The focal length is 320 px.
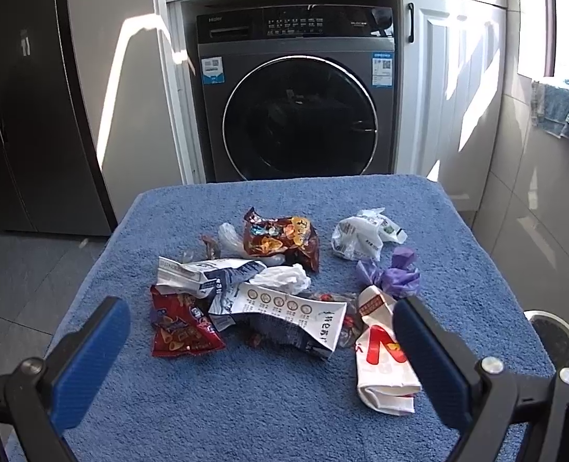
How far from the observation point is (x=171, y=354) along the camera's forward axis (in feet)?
0.981

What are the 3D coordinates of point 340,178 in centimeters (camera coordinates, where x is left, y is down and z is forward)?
(-11.0, -10.2, 60.9)

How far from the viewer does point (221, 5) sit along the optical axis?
0.767 meters

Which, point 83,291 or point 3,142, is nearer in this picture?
point 83,291

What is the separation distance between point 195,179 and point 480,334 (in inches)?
38.91

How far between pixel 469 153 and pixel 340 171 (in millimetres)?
503

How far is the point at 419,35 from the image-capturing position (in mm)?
773

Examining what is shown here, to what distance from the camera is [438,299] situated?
35.1 centimetres

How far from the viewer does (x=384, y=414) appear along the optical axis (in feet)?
0.807

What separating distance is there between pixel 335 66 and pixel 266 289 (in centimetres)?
73.6

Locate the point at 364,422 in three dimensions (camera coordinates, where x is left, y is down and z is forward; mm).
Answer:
(-73, 171, 241)

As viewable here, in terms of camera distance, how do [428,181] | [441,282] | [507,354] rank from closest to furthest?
[507,354], [441,282], [428,181]

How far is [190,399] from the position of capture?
26.3cm

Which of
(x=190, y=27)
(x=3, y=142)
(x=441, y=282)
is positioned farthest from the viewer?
(x=3, y=142)

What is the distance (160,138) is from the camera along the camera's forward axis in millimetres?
907

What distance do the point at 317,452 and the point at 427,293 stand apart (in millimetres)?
230

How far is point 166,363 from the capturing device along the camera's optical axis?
0.975 feet

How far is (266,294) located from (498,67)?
3.537 feet

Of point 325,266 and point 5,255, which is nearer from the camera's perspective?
point 325,266

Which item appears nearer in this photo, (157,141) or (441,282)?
(441,282)

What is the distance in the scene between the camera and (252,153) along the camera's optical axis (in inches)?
38.92

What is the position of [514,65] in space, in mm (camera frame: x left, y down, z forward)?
(-778, -517, 740)

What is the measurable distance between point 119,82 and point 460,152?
1.170 metres
